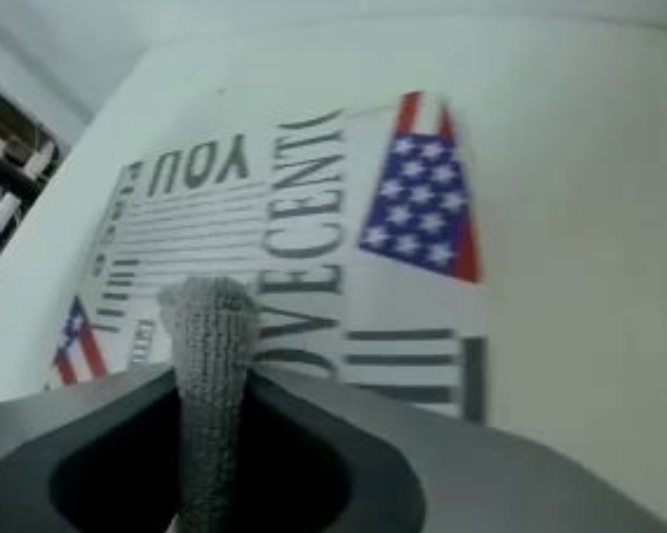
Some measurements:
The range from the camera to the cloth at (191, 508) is 8.9 cm.
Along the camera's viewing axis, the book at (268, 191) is 13.6 cm out.
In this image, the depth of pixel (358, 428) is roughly 8.1 cm.
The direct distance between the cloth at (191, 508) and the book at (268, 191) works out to 11.0 cm.
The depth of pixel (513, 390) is 12.2 cm.
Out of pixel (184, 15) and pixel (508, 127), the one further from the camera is pixel (184, 15).
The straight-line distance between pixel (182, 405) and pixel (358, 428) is 4.5 cm.
